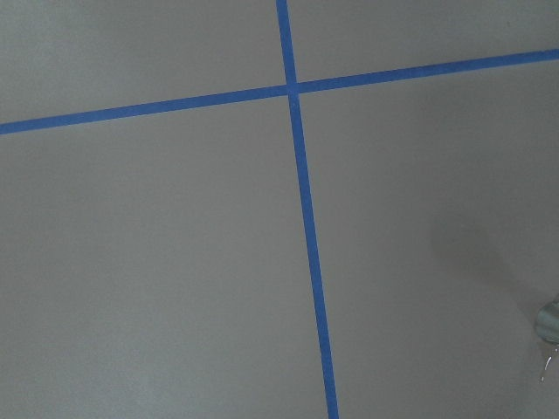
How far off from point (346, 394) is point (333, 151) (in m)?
0.237

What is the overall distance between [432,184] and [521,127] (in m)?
0.097

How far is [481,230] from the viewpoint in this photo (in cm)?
38.4

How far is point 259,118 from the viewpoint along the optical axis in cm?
38.2

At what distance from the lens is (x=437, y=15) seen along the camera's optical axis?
1.223 feet

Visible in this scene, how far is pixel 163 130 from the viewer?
0.385m

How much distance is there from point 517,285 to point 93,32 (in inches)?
18.42

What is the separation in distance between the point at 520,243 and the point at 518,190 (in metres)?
0.050

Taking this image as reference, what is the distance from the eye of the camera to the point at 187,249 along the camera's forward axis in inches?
15.40

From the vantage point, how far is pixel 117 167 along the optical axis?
388 mm

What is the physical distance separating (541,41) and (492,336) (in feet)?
0.919

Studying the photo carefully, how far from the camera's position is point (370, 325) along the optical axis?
0.391 meters

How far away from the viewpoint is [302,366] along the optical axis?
0.395 meters

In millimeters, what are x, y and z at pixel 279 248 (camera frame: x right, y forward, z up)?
(0, 389, -35)

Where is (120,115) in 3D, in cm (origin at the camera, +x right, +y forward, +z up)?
(-15.1, 38.5, 9.1)

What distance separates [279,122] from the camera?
0.382 meters

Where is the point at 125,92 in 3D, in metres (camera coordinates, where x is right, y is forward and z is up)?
(-0.146, 0.385, 0.113)

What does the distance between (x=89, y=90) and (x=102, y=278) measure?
0.180 m
